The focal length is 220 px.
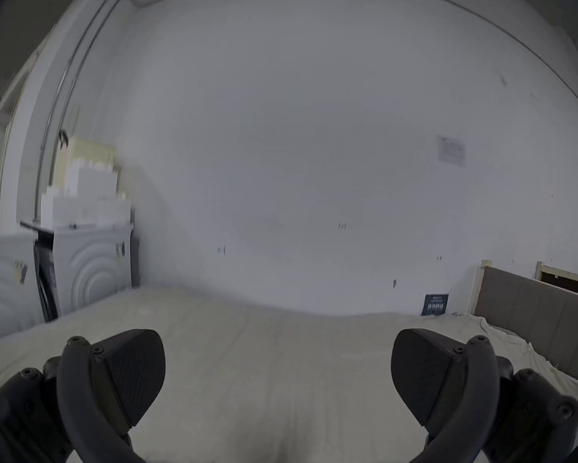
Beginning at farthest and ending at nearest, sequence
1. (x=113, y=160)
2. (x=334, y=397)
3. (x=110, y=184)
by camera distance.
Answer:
(x=113, y=160), (x=110, y=184), (x=334, y=397)

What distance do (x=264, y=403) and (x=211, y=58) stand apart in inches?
71.04

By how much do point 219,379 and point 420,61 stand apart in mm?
1946

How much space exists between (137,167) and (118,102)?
0.70 metres

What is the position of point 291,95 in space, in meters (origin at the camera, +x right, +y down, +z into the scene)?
(0.020, -0.771, 1.095)

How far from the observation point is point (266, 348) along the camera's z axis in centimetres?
73.3

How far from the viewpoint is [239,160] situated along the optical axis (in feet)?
3.78

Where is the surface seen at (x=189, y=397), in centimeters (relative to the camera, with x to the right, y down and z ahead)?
(-25.1, 43.7, 42.5)

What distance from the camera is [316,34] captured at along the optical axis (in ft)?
3.40

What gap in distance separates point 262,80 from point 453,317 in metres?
1.79

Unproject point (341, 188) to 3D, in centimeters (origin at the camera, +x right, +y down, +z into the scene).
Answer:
(27.6, -22.6, 111.5)

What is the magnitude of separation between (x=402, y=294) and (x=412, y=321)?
0.587 feet

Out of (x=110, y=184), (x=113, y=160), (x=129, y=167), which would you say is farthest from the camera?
(x=129, y=167)

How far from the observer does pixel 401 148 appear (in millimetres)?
1066

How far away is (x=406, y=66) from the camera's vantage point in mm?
1007

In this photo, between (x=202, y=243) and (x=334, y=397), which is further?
(x=202, y=243)

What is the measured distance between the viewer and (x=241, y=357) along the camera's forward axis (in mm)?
651

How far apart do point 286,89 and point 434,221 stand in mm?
1133

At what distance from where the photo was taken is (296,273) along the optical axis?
1167mm

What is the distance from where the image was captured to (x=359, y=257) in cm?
113.2

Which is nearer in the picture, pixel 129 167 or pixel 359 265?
pixel 359 265

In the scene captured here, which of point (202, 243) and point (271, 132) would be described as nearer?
point (271, 132)

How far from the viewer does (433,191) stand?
1.07 m
